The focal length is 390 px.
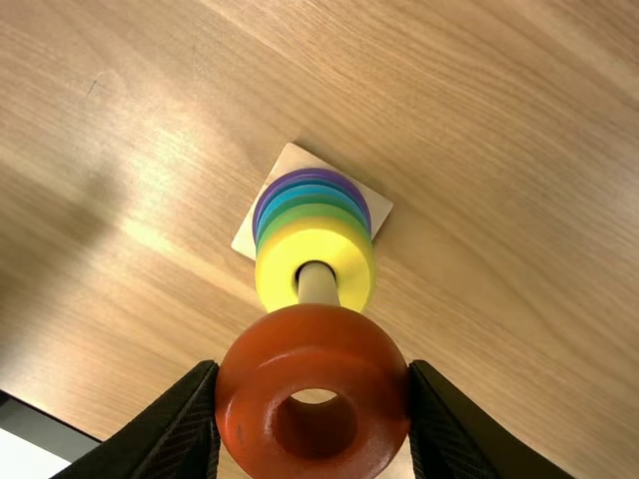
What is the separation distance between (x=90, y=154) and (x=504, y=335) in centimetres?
34.5

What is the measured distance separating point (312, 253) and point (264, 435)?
0.260ft

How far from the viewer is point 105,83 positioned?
0.264m

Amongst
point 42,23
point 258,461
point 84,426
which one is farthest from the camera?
point 84,426

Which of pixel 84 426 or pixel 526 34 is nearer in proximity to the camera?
pixel 526 34

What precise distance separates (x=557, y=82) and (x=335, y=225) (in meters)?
0.224

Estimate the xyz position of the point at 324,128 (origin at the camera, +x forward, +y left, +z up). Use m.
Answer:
(0.273, -0.008, 0.080)

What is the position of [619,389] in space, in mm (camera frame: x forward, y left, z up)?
(323, -258, -125)

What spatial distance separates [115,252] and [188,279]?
0.058m

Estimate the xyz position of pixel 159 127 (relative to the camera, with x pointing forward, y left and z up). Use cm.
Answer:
(27.1, 10.8, 8.0)

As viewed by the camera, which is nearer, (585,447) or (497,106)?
(497,106)

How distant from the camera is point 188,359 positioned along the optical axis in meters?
0.311

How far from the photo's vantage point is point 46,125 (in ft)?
0.885

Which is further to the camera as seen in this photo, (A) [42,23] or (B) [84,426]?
(B) [84,426]

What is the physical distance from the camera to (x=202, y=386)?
79 millimetres

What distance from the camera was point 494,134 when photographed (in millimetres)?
275

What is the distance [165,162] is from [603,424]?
42.0cm

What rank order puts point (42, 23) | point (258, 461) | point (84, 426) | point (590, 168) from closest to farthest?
point (258, 461)
point (42, 23)
point (590, 168)
point (84, 426)

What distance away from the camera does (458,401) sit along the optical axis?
0.069 meters

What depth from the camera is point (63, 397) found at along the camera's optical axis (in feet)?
1.043

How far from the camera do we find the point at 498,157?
0.913ft

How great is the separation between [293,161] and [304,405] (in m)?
0.186

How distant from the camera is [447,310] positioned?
1.000 ft
